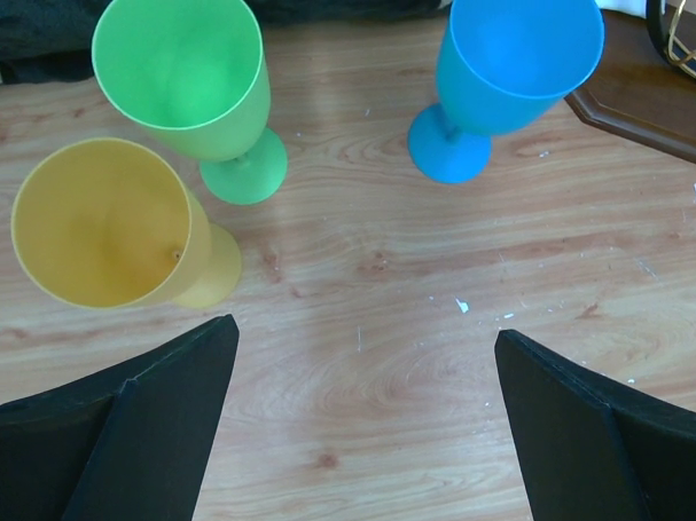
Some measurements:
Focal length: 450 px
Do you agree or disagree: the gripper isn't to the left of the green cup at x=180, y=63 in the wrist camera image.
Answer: Agree
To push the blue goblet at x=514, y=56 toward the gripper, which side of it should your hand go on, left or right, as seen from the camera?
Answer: Right
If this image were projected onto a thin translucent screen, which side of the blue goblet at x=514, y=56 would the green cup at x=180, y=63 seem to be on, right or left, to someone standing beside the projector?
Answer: Left
